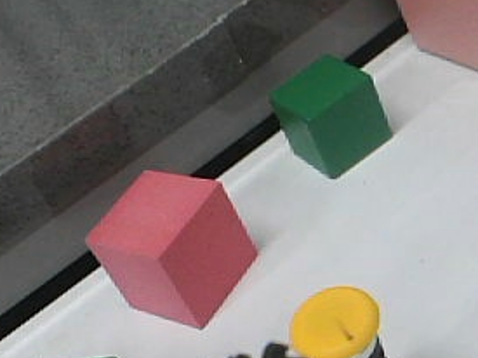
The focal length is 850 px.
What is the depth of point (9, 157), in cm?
49.3
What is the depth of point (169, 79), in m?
0.510
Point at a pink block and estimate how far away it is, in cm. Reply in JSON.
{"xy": [172, 244], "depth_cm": 44.0}
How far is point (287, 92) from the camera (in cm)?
51.5
